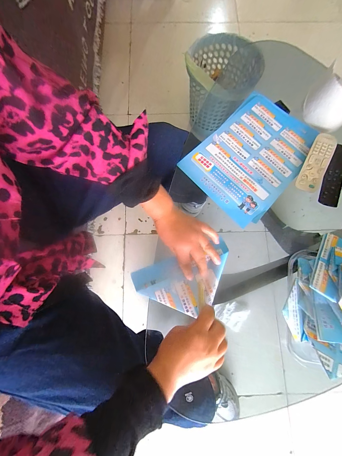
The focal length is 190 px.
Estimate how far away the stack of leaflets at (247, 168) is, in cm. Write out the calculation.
Edge pixels: (301, 120), (219, 207)
Physical size ≈ 27.5 cm
Size in the image = √((301 − 219)² + (207 − 120)²) = 120 px
Distance = focal length × physical size / size in the image = 190 × 27.5 / 120 = 43.5 cm
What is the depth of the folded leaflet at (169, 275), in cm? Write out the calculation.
Edge pixels: (134, 287), (228, 252)
Physical size ≈ 20.3 cm
Size in the image = √((228 − 134)² + (287 − 252)²) = 100 px
Distance = focal length × physical size / size in the image = 190 × 20.3 / 100 = 38.6 cm
